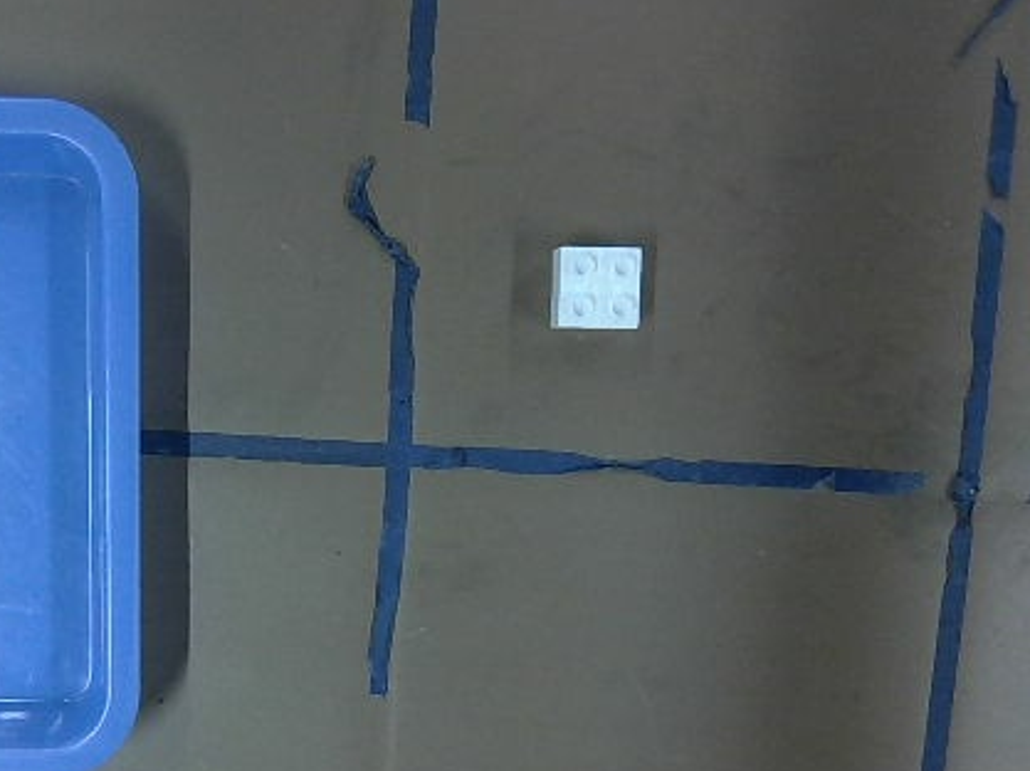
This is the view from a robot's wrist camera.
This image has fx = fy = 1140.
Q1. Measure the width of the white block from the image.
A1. ~34 millimetres

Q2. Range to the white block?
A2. ~449 millimetres

